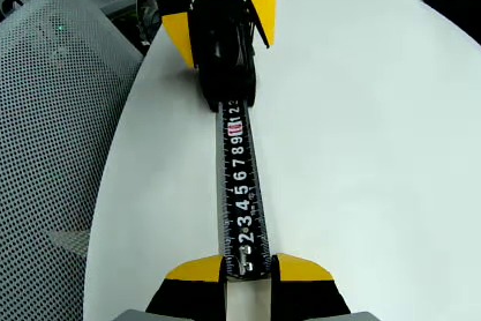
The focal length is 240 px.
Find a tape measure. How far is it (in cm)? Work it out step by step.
Position in the image: (242, 216)
Edge pixels: (221, 193), (259, 187)
Size in pixels = √((259 − 221)² + (193 − 187)²) = 38 px
Actual size ≈ 2.3 cm
Depth = focal length × actual size ÷ size in pixels = 240 × 2.3 ÷ 38 = 14.5 cm
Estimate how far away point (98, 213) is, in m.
0.154
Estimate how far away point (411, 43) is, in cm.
25.2
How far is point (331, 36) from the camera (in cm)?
26.9
